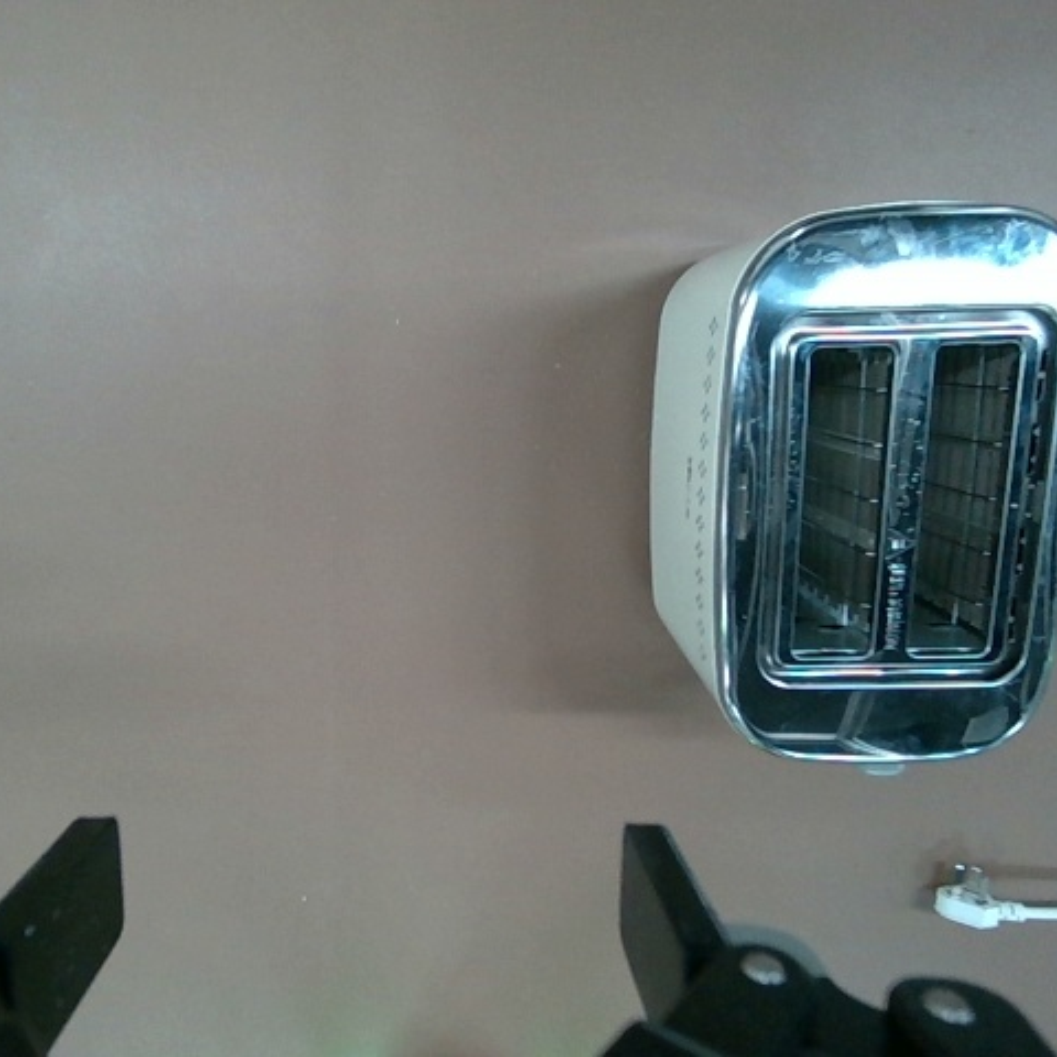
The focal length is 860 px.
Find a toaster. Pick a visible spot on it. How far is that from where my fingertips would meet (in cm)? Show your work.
Where the fingertips would meet: pixel (378, 842), depth ≈ 16.4 cm
Toaster: pixel (866, 439), depth ≈ 39.4 cm
Forward = object depth - fingertip depth = 39.4 - 16.4 = 23.0 cm
Right of the fingertips ≈ 21.1 cm
Down from the fingertips ≈ -10.3 cm
Total distance = √(forward² + right² + down²) = √(23.0² + 21.1² + (-10.3)²) = 32.9 cm
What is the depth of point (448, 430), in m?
0.56
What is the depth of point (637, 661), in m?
0.58
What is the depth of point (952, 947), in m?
0.62
